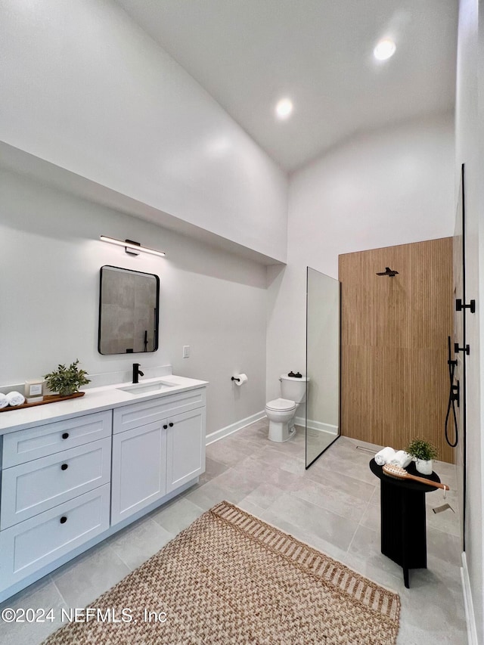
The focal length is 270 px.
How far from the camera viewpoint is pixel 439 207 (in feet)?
9.20

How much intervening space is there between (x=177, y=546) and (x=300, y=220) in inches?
146

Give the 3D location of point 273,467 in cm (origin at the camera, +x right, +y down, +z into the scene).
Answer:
(30, 138, 261)

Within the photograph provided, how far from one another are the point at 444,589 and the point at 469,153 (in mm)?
2173

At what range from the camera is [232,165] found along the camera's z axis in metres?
2.96

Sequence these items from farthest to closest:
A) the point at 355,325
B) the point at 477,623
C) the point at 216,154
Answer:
the point at 355,325 > the point at 216,154 > the point at 477,623

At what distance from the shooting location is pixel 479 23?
85 cm

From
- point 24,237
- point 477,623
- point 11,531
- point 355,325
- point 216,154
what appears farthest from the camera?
point 355,325

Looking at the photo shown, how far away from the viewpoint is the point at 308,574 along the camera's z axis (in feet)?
4.92

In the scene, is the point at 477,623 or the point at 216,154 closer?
the point at 477,623

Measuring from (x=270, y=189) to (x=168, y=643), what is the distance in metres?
3.98

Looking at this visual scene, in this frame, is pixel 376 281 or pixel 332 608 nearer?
pixel 332 608

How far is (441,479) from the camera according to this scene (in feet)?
8.21

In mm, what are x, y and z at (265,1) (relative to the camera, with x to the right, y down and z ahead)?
(168, -2273, 1944)

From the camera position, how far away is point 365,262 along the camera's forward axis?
3.22 metres

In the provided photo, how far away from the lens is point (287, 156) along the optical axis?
3613 mm

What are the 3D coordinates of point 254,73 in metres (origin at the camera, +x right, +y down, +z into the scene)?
(0.11, -2.24, 2.47)

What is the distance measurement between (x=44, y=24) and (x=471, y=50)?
218cm

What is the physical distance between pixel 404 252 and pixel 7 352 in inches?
142

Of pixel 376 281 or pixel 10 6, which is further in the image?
pixel 376 281

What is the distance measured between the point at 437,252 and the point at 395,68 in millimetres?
1698

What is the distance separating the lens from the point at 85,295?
2.10 meters

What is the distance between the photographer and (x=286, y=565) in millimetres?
1552
